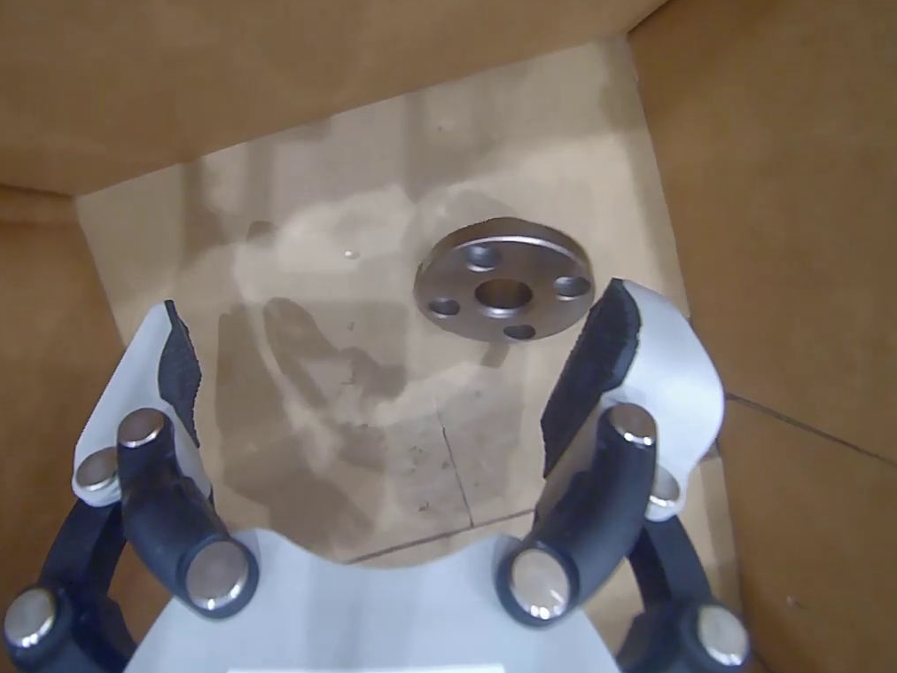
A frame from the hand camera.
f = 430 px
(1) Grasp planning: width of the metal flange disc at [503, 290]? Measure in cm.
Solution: Maybe 5.6 centimetres.
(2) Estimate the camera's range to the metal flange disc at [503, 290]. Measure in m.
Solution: Around 0.148 metres.
